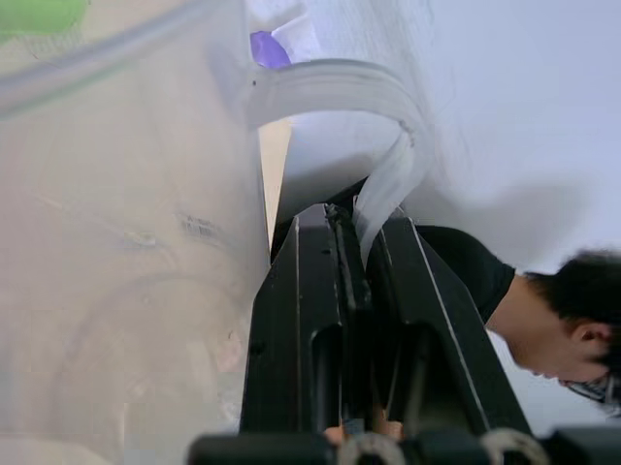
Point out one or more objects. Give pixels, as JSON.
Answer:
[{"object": "person", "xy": [571, 311]}]

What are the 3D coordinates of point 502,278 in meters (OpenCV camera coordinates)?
(0.345, 0.089, 0.682)

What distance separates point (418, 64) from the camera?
65.5cm

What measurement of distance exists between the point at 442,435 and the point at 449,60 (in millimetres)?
700

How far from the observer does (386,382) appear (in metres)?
0.064

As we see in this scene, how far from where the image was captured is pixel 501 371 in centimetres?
6.0

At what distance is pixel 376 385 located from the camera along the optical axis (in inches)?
2.58

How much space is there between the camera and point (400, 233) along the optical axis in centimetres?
6.8

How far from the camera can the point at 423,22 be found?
60.9 centimetres

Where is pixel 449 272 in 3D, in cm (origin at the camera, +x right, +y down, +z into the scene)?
(2.3, 0.7, 6.3)

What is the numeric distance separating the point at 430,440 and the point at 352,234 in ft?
0.115

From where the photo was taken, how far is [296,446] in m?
0.048

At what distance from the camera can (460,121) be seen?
715 mm
